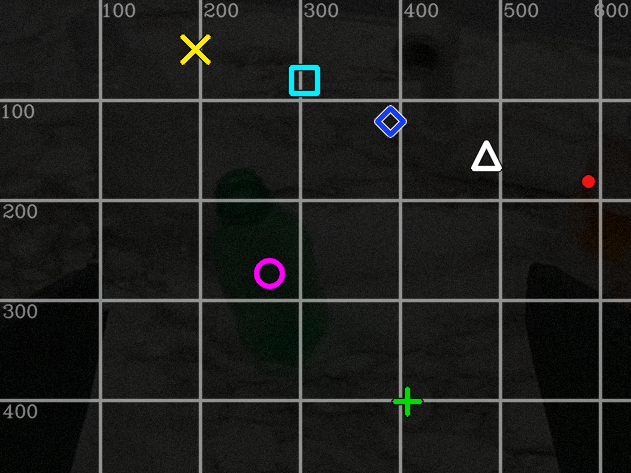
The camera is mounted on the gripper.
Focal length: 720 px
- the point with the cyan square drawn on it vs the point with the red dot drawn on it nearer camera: point with the red dot drawn on it
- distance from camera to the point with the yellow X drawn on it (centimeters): 73.3
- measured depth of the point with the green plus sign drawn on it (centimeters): 45.9
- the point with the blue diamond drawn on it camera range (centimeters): 62.4
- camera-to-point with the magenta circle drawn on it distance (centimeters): 40.7
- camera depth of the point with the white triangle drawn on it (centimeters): 54.5
